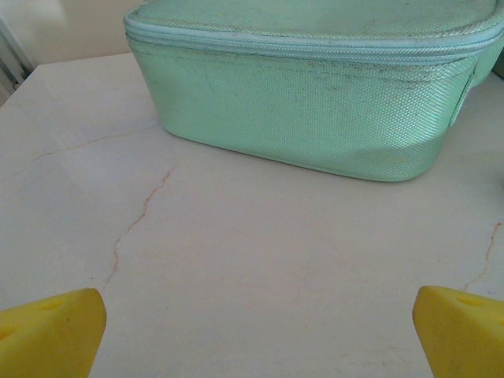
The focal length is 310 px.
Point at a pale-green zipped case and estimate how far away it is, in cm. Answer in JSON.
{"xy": [315, 102], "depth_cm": 17.2}
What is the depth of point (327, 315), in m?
0.149
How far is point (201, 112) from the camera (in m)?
0.214
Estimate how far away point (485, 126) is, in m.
0.222
